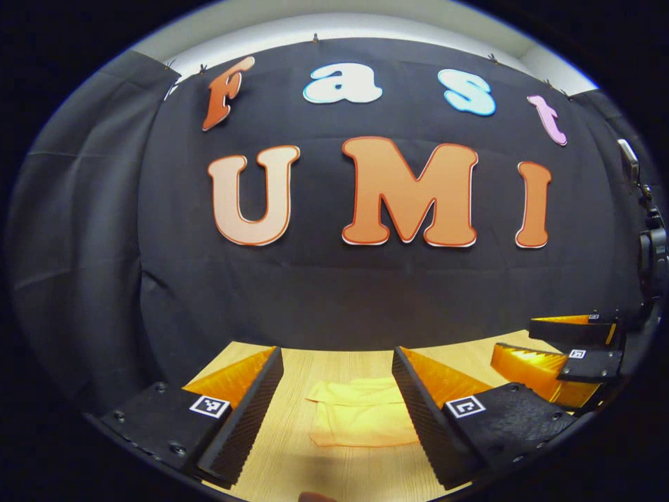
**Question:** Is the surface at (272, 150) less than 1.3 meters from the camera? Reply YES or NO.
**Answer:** YES

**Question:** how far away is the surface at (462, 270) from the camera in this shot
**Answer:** It's roughly 0.564 meters from the lens.

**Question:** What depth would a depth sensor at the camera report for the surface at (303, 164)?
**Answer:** I'd say 0.553 meters.

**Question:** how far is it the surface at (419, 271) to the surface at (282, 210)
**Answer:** Around 0.418 meters.

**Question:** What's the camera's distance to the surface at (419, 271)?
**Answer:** Roughly 0.577 meters from the viewpoint.

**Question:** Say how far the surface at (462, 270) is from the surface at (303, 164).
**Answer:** My estimate is 0.555 meters.

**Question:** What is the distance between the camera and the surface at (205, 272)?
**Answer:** Close to 0.655 meters.

